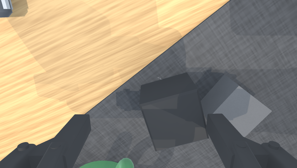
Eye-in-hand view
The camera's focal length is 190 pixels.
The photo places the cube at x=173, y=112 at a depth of 124 millimeters.
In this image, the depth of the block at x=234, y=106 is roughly 136 millimeters.
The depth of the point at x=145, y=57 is 154 millimeters.
